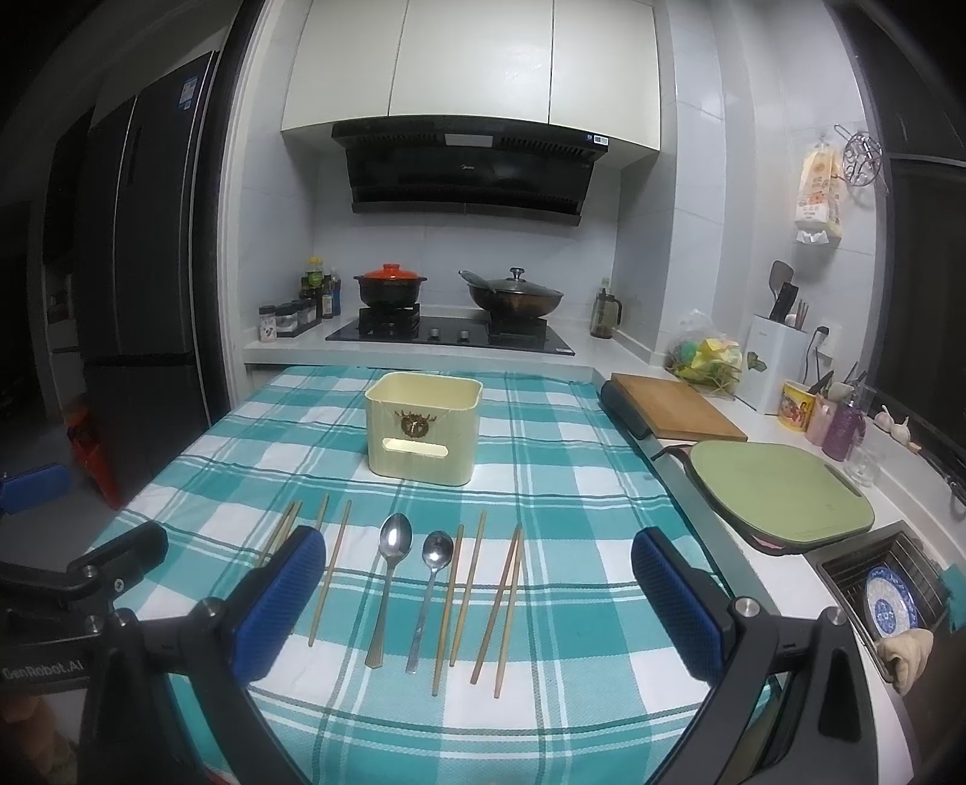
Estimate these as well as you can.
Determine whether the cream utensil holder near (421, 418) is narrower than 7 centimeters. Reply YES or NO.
NO
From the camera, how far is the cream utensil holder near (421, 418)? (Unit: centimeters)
50 centimeters
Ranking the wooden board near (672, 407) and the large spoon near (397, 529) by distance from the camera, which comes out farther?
the wooden board
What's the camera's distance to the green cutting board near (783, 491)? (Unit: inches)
17 inches
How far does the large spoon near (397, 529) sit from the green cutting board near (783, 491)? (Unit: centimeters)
57 centimeters
